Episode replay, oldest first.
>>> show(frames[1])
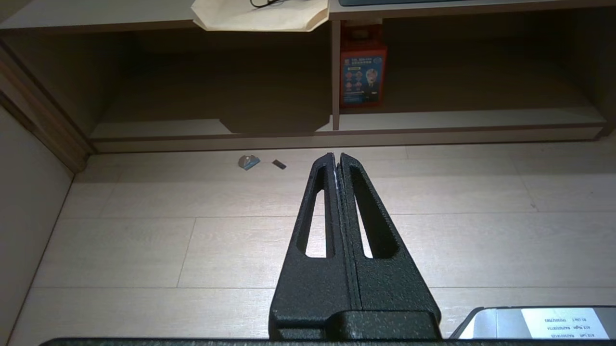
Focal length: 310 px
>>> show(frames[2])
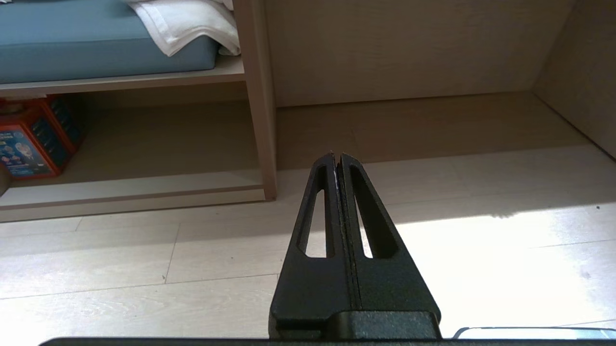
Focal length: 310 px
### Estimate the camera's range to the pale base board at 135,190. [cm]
It's roughly 92.3 centimeters from the lens.

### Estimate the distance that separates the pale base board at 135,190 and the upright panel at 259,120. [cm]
Roughly 45.8 centimeters in a straight line.

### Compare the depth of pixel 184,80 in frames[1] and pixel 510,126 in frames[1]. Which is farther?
That would be pixel 184,80 in frames[1].

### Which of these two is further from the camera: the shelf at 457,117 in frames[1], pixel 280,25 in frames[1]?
The shelf at 457,117 in frames[1], it's more distant.

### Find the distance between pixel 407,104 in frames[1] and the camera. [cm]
Somewhere near 99.6 centimeters.

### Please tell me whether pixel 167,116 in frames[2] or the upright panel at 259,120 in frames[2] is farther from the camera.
That would be pixel 167,116 in frames[2].

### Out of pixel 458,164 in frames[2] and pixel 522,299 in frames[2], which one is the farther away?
I think pixel 458,164 in frames[2].

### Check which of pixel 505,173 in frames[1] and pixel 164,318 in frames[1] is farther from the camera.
I'd go with pixel 505,173 in frames[1].

